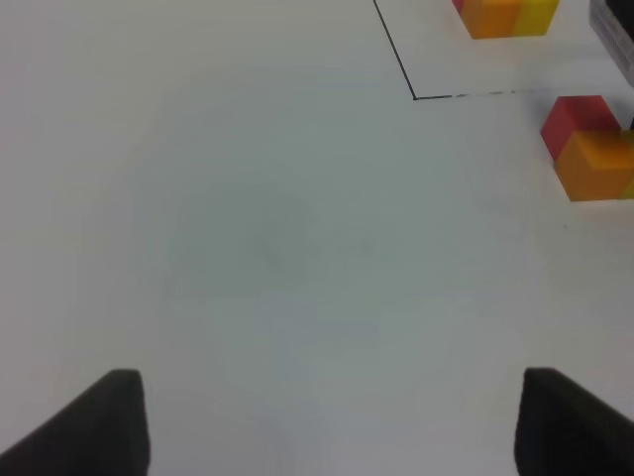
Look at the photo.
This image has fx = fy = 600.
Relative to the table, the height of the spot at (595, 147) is 39 mm.
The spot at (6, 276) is 0 mm above the table.
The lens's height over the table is 353 mm.
